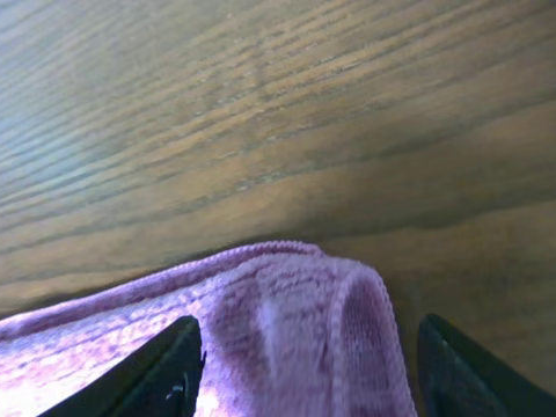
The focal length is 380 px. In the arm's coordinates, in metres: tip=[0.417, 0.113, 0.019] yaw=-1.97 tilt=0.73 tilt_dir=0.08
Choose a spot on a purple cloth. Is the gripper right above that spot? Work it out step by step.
Purple cloth: at (289, 305)
Going straight down, the gripper lands at: (305, 344)
Gap right in the picture ≈ -0.005 m
Gap up in the picture ≈ 0.010 m
Picture right, in the arm's axes = (cos(yaw), sin(yaw)) = (cos(-1.97), sin(-1.97)) = (-0.389, -0.921)
Picture up, in the arm's axes = (-sin(yaw), cos(yaw)) = (0.921, -0.389)
Move = gap right × picture right + gap up × picture up = -0.005 × (-0.389, -0.921) + 0.010 × (0.921, -0.389) = (0.011, 0.001) m
Goal = tip + move = (0.417, 0.113) + (0.011, 0.001) = (0.428, 0.114) m
Length of the move = √(0.011² + 0.001²) = 0.011 m
Lined up (within 0.02 m)? 0.011 < 0.02, so yes
